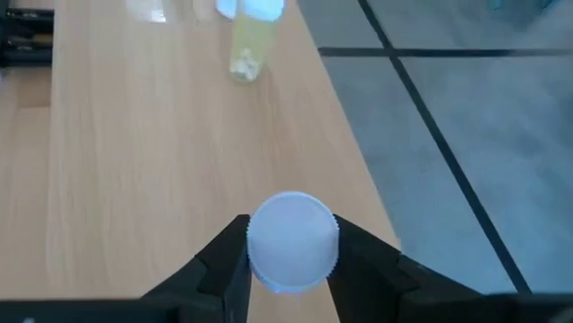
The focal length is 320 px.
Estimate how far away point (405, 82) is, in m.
1.818
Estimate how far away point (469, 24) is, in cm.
227.3
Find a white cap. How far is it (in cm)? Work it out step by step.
Location: (292, 241)
Edges: (292, 191), (292, 292)
Size in the image = 292 - 191 = 101 px
True size ~ 2.9 cm
Distance from the camera = focal length * true size / size in the image = 320 * 2.9 / 101 = 9.2 cm
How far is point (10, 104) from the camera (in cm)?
34.5
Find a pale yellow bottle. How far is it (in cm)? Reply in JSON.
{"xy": [245, 49], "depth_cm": 22.0}
